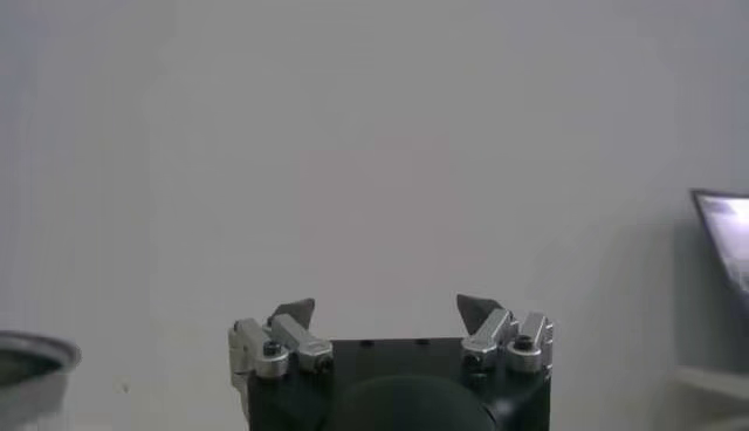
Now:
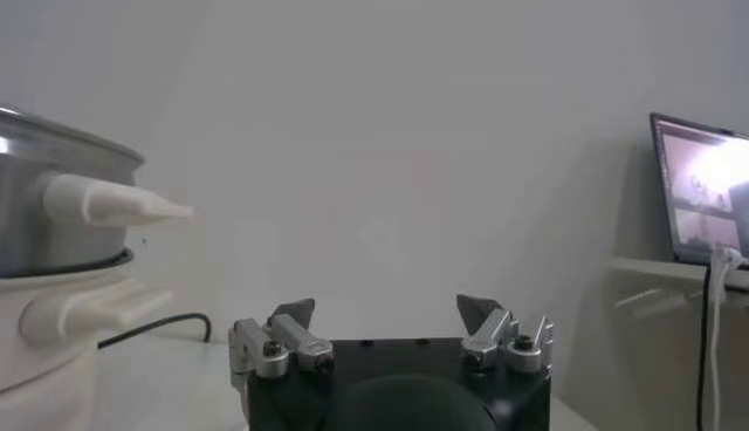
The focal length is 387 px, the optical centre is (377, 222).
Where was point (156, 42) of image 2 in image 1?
[145, 170]
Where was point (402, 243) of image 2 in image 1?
hidden
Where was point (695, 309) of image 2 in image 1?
out of view
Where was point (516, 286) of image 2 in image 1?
[565, 407]
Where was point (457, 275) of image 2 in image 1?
hidden
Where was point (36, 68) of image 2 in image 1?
[24, 209]
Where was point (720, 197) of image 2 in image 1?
out of view
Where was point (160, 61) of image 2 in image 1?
[150, 189]
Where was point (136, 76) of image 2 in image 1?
[124, 207]
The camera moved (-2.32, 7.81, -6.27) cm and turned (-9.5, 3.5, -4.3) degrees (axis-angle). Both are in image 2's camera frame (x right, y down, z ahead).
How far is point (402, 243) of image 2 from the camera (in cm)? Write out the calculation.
Match in image 1: hidden, so can't triangulate
Depth ≈ 62.3 cm
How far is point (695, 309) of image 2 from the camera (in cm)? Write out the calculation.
Match in image 1: out of view, so can't triangulate
Depth ≈ 54.0 cm
